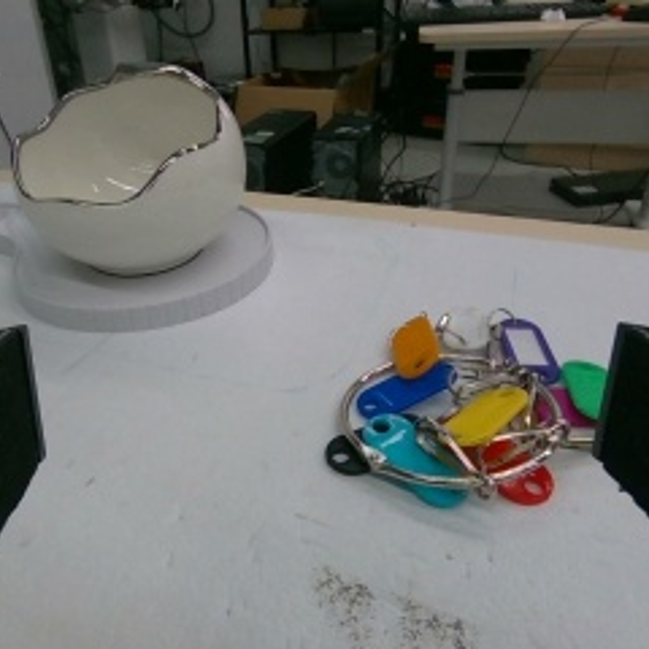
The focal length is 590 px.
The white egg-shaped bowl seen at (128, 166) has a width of 0.124 m.
